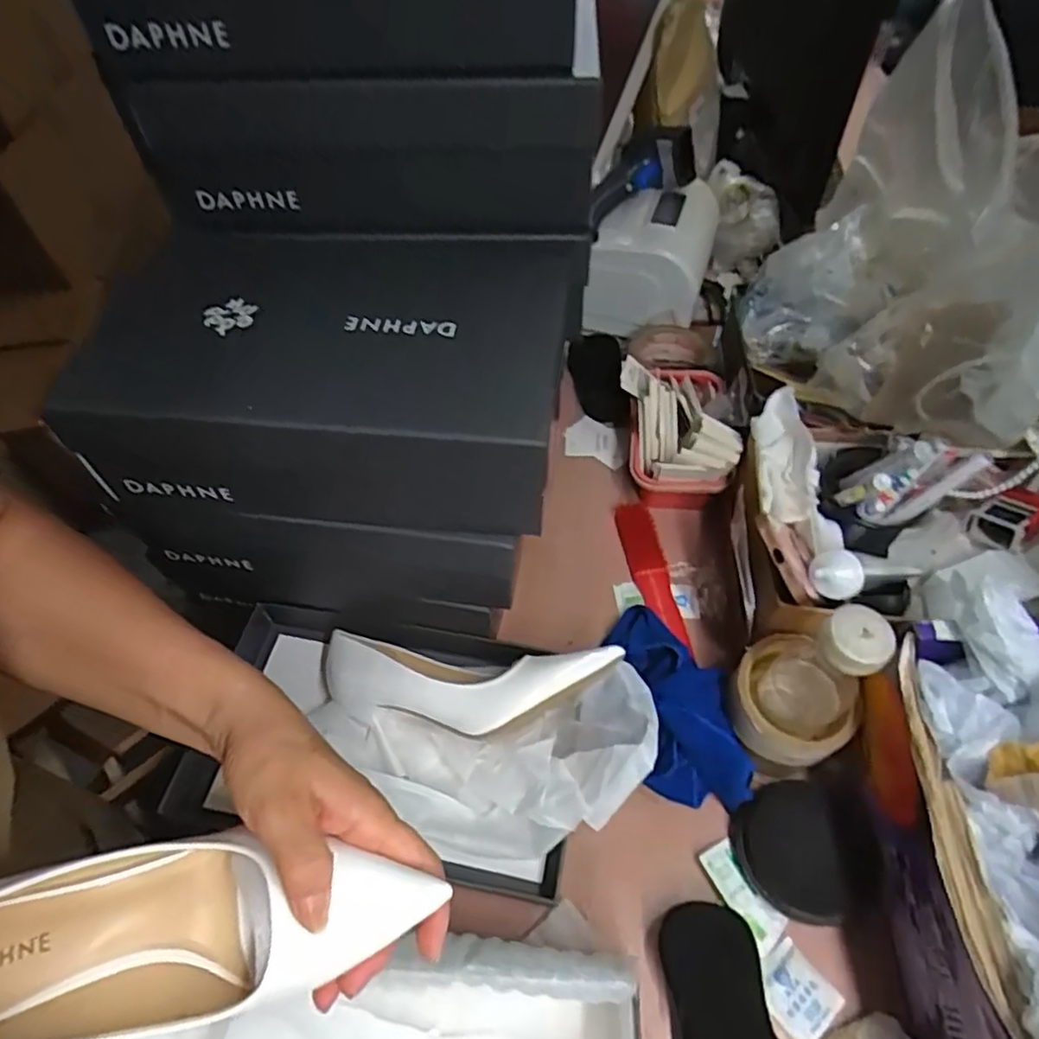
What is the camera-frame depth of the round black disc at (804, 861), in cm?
46.5
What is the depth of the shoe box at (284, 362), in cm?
46.1
